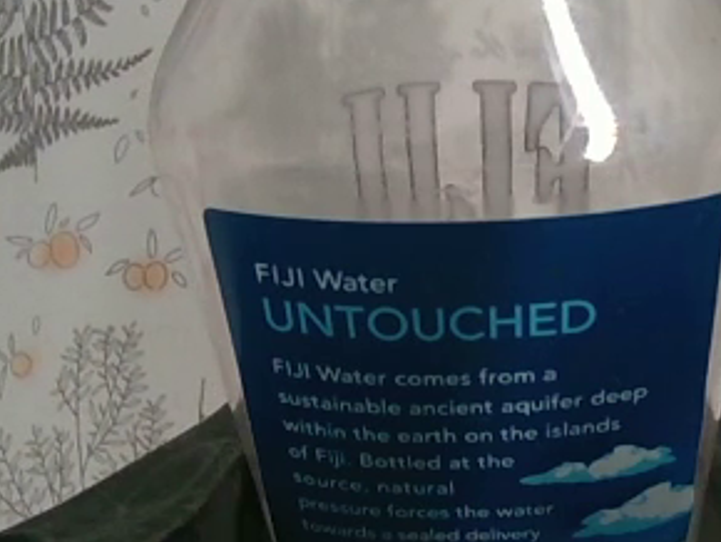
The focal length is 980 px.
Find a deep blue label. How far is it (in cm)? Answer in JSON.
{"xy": [476, 394], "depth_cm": 8.0}
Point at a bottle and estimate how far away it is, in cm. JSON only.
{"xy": [466, 88], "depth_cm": 7.2}
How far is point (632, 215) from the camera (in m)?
0.073
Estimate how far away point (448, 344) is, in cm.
7.7
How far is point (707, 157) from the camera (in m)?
0.075
